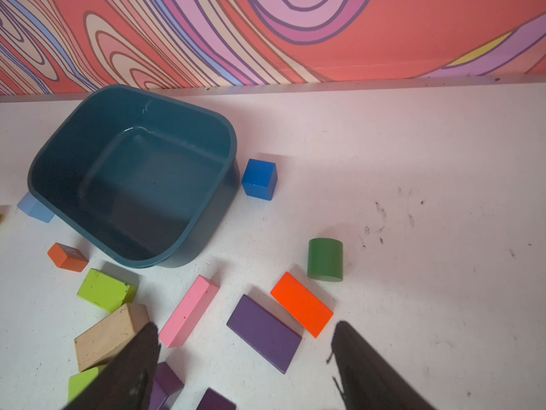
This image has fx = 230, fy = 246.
dist the pink bar seen at [188, 310] to the orange bar seen at [301, 304]: 4 inches
lens-to-orange bar seen at [301, 304] distance: 8 inches
the spot at pixel [251, 183] depth (from camera): 10 inches
estimated depth of the purple bar seen at [263, 334]: 8 inches
camera-to-spot at pixel [8, 243] distance: 11 inches
camera depth of the pink bar seen at [188, 310]: 8 inches
